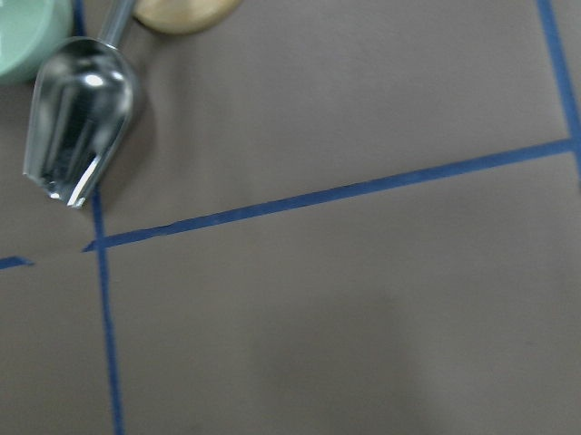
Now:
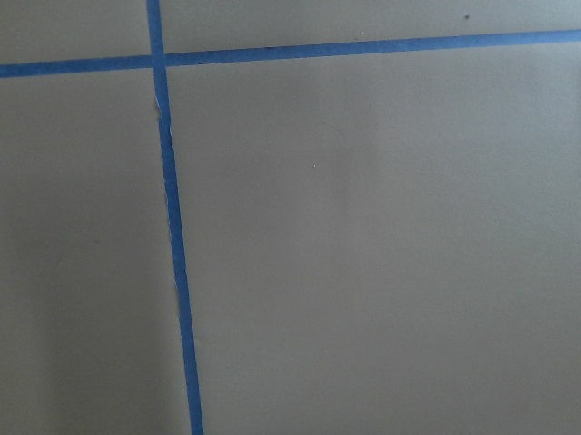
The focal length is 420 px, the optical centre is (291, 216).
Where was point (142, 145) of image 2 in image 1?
[564, 235]
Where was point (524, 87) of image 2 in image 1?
out of view
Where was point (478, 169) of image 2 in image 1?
out of view
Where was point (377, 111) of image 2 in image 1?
out of view
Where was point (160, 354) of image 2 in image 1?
out of view
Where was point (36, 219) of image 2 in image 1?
[457, 321]
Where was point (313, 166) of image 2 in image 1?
out of view
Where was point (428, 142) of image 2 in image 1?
out of view
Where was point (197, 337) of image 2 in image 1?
out of view
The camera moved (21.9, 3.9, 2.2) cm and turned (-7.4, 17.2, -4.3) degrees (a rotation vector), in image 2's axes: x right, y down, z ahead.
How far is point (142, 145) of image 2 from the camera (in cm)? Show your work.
Same point in image 1: (564, 235)
Lens distortion: small
Corrected for the turn = (564, 235) rotated by (7.4, -17.2, 4.3) degrees = (410, 195)
Shift in x = 410 - 142 = 268 px
Pixels from centre = 410 - 291 = 119 px
Depth = (focal length × move right - pixels from centre × move ahead) / shift = (420 × 21.9 - 119 × 2.2) / 268 = (9198 - 261.8) / 268 = 8936.2 / 268 = 33.3 cm
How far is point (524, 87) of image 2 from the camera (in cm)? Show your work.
Same point in image 1: out of view, so can't triangulate
Depth ≈ 36.4 cm
